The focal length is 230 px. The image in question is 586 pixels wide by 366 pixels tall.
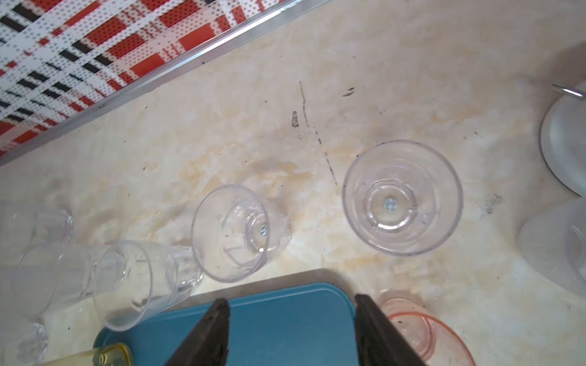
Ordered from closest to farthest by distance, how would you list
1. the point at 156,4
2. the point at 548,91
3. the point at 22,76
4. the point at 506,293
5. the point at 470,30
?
the point at 506,293, the point at 548,91, the point at 470,30, the point at 156,4, the point at 22,76

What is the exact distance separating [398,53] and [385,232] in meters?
0.208

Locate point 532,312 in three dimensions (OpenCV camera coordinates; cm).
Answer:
(21.6, 11.0, 21.3)

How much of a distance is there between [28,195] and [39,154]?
0.268ft

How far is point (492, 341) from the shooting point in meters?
0.217

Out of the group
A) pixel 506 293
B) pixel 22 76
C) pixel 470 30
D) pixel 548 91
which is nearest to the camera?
pixel 506 293

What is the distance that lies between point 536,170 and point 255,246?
30.8cm

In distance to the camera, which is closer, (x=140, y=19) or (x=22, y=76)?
(x=140, y=19)

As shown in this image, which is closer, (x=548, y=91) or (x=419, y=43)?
(x=548, y=91)

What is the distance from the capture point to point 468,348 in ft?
0.723

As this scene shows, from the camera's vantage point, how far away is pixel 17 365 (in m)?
0.383

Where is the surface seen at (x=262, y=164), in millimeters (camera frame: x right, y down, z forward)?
(-43, -24, 323)

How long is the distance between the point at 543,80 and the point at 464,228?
165mm

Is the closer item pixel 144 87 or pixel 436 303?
pixel 436 303

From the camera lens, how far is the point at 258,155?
32.7 centimetres

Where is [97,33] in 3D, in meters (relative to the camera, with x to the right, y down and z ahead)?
(-0.312, -0.222, 0.367)

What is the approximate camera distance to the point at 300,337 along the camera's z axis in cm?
26.2

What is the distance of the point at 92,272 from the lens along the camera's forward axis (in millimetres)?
318

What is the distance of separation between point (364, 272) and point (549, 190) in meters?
0.190

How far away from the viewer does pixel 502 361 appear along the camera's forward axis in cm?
21.3

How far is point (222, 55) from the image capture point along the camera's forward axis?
39.5cm

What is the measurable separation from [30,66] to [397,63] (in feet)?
1.909

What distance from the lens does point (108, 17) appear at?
0.351 m
